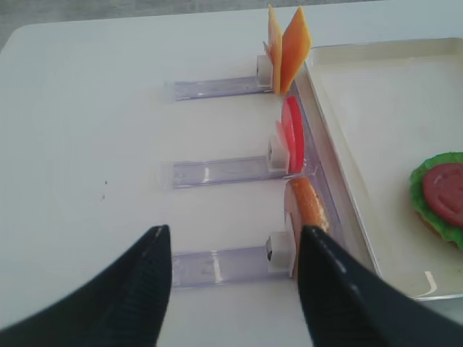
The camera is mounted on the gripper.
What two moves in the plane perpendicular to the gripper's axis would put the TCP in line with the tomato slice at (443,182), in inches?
8.2 inches to the right, then 3.2 inches down
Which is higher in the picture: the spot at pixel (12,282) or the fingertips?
the fingertips
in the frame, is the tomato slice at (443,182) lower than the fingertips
no
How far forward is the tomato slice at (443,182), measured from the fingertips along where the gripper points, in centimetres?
21.4 centimetres
